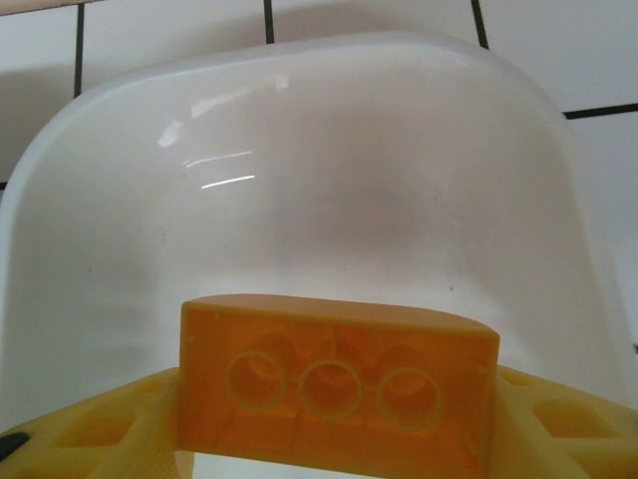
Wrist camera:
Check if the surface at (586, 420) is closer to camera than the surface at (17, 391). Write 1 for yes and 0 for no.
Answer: 1
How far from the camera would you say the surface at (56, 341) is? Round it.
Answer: 12 cm.
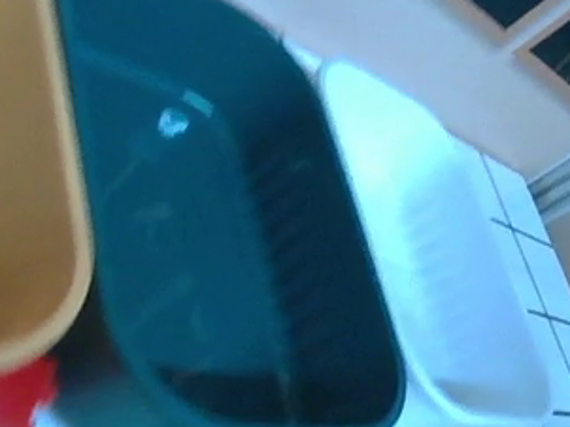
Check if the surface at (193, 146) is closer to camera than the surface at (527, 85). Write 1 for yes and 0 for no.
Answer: 1
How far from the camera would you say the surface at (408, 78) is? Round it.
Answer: 67 cm.
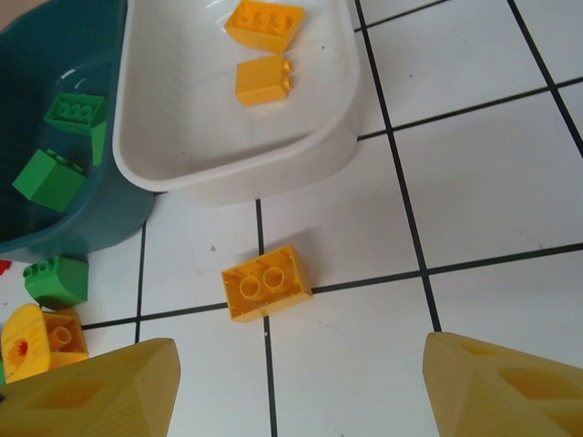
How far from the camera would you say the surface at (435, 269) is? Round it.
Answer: 21 cm.
